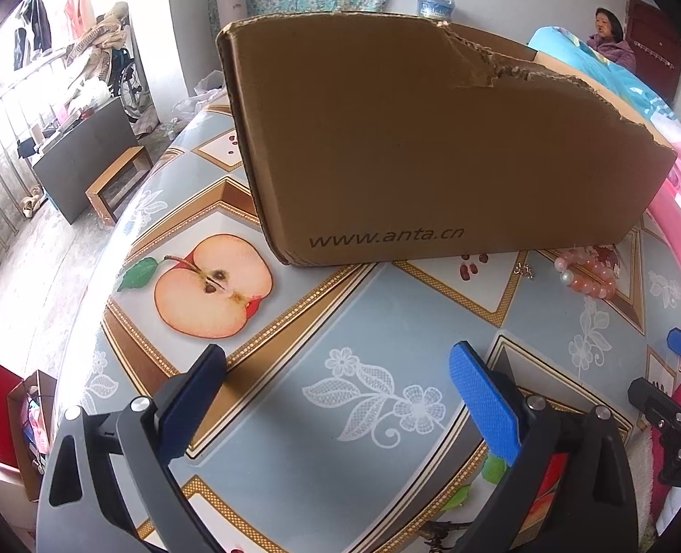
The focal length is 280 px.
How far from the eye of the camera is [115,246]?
150 mm

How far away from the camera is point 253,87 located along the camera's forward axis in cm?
6.3

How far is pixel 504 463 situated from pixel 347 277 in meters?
0.12

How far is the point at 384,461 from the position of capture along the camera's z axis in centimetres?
9.2

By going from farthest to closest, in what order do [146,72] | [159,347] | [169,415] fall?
1. [146,72]
2. [159,347]
3. [169,415]

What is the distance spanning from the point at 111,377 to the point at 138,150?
1.15 m

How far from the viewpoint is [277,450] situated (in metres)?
0.09

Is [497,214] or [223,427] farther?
[497,214]

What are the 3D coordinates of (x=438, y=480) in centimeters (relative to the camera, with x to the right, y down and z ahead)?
(4.0, 8.3, 8.5)

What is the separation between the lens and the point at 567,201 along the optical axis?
0.364ft

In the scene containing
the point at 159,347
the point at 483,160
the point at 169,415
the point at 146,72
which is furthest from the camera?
the point at 146,72

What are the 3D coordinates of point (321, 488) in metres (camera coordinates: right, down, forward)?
(-0.007, 0.083, 0.085)

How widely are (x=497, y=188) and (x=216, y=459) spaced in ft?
0.55

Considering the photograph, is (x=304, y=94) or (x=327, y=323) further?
(x=327, y=323)

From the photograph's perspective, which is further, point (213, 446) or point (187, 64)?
point (187, 64)

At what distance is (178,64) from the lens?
1.05 meters

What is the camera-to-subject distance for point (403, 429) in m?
0.10

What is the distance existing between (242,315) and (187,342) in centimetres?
3.2

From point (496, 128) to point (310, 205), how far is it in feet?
0.26

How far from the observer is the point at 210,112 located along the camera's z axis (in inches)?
10.52

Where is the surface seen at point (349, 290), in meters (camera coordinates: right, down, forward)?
(0.004, 0.007, 0.136)

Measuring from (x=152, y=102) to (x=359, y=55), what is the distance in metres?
2.18

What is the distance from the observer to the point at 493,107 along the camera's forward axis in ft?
0.23
